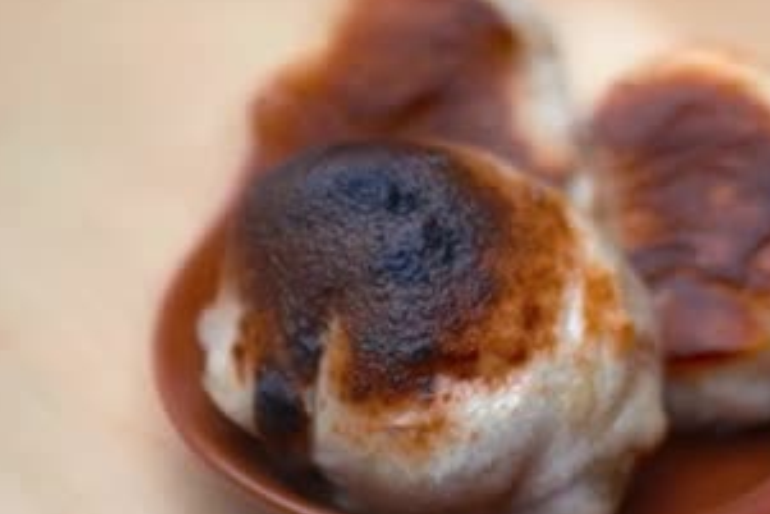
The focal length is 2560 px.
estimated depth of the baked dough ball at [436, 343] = 14.7 inches.
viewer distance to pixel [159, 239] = 18.5 inches.
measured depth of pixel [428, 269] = 15.0 inches.
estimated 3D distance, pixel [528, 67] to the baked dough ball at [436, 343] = 3.1 inches.
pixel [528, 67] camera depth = 17.3 inches.
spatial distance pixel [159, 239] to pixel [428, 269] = 4.2 inches.
